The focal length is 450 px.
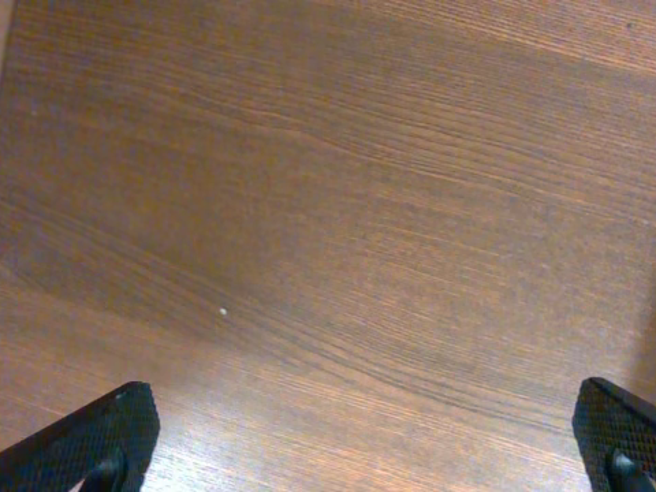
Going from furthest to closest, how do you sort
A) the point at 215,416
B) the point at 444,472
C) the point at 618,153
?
the point at 215,416 → the point at 444,472 → the point at 618,153

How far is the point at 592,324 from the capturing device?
0.996ft

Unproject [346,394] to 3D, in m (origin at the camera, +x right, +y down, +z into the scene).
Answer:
(0.015, 0.114, 0.342)

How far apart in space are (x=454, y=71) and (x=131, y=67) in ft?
0.823

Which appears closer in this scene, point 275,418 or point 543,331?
point 543,331

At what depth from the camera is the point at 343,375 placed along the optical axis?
0.341m

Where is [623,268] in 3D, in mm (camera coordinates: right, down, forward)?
(212, 16, 298)

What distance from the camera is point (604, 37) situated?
0.964 ft

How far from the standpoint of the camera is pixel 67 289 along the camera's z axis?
0.384m

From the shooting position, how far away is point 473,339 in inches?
12.63

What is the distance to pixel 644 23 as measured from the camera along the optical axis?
0.288 meters

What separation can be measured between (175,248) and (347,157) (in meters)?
0.154

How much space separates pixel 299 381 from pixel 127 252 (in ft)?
0.567

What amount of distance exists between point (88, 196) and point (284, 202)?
0.164 meters

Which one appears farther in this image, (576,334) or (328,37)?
(328,37)

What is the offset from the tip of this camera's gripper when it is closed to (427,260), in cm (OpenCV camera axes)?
(6.6, -2.3, 23.0)

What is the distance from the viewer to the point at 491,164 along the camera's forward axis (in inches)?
12.32

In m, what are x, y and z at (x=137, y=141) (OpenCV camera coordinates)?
(-0.150, -0.083, 0.366)

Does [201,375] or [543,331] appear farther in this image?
[201,375]

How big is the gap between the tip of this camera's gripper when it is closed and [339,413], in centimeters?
26.6

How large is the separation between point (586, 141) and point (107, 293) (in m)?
0.388

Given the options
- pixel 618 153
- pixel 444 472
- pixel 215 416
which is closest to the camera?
pixel 618 153

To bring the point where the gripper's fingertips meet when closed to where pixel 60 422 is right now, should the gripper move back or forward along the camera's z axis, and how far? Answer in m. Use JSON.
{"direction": "back", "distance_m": 0.017}

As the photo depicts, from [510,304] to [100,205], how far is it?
33.0 centimetres

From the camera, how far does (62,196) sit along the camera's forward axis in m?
0.381

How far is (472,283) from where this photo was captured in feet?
1.047

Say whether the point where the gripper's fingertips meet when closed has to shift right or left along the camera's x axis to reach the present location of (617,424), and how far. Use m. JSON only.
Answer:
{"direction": "right", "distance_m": 0.045}
